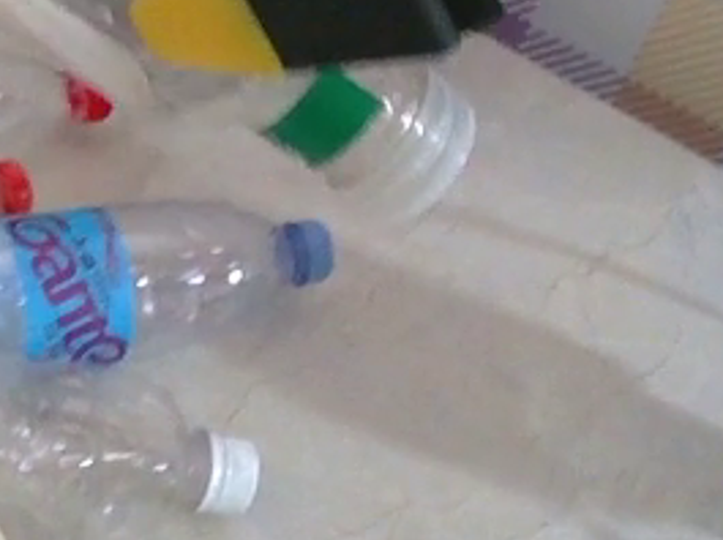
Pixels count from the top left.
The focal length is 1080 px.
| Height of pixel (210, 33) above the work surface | 26cm. |
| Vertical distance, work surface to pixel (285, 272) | 3cm. |
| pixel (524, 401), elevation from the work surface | 0cm. |
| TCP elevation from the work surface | 30cm. |
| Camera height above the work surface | 38cm. |
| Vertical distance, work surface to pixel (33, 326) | 5cm. |
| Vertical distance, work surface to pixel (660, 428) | 0cm. |
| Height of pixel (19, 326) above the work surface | 5cm. |
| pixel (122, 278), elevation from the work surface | 6cm. |
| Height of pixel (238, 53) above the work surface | 26cm. |
